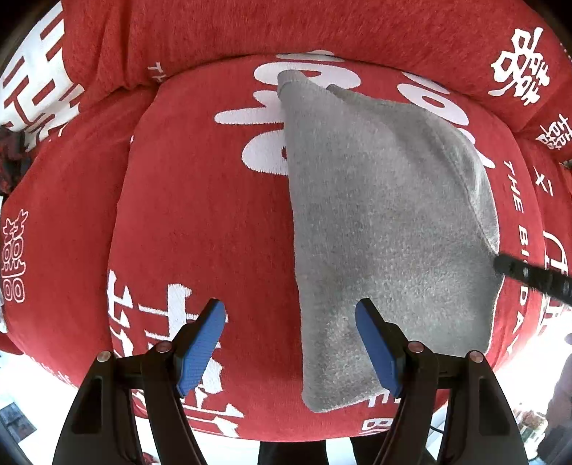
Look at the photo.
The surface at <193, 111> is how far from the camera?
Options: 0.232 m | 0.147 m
0.232 m
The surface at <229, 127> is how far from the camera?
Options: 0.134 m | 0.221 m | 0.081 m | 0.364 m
0.221 m
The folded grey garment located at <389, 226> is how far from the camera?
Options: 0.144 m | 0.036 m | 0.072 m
0.144 m
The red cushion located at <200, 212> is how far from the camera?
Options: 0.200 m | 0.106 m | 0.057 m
0.200 m
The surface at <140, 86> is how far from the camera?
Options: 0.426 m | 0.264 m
0.264 m
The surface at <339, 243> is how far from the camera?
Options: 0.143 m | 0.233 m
0.143 m
